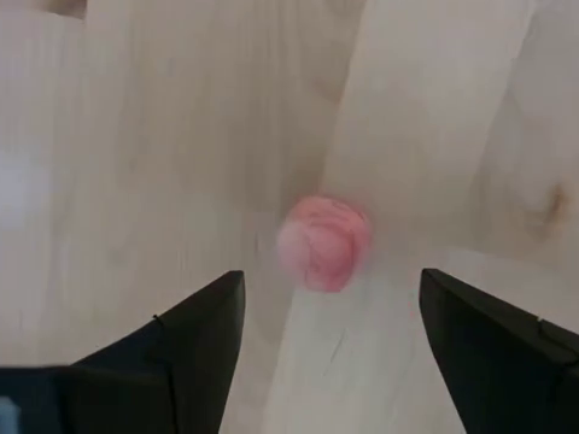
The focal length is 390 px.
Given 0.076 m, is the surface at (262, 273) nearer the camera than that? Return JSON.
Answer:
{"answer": false}
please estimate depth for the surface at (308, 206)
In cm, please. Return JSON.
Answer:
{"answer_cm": 12.9}
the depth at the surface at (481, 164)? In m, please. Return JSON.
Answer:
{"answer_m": 0.122}
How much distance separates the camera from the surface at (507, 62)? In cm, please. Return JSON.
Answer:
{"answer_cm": 11.4}
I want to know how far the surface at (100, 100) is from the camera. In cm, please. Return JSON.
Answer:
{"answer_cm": 14.5}
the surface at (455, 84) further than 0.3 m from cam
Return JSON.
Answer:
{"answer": false}
